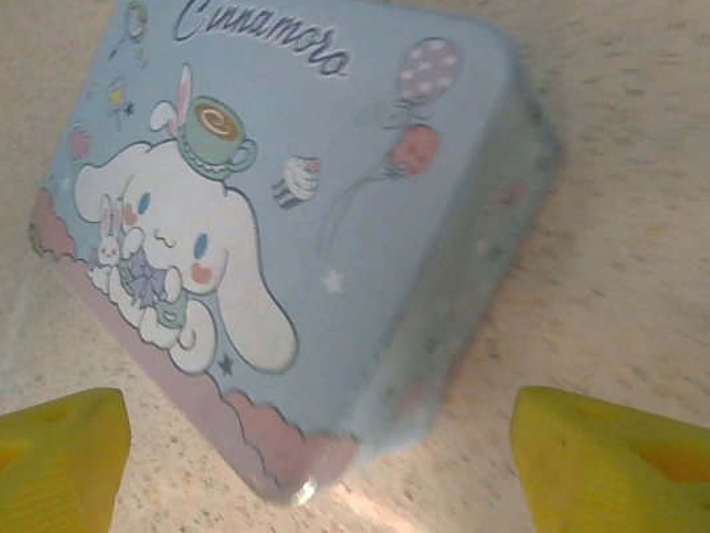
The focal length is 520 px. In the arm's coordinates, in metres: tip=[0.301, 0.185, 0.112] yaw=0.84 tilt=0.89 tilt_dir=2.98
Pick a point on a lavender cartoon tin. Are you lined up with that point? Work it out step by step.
Lavender cartoon tin: pixel (298, 180)
Going straight down, the gripper lands at: (485, 385)
Error right in the picture: about -0.022 m
Error up in the picture: about 0.056 m
Picture right, in the arm's axes = (cos(yaw), sin(yaw)) = (cos(0.84), sin(0.84)) = (0.667, 0.745)
Picture up, in the arm's axes = (-sin(yaw), cos(yaw)) = (-0.745, 0.667)
Move = error right * picture right + error up * picture up = -0.022 * (0.667, 0.745) + 0.056 * (-0.745, 0.667) = (-0.056, 0.021) m
New position = tip + move = (0.301, 0.185) + (-0.056, 0.021) = (0.245, 0.206) m
Length of the move = sqrt((-0.056)^2 + 0.021^2) = 0.060 m
Lined up (within 0.02 m)? 0.060 >= 0.02, so no
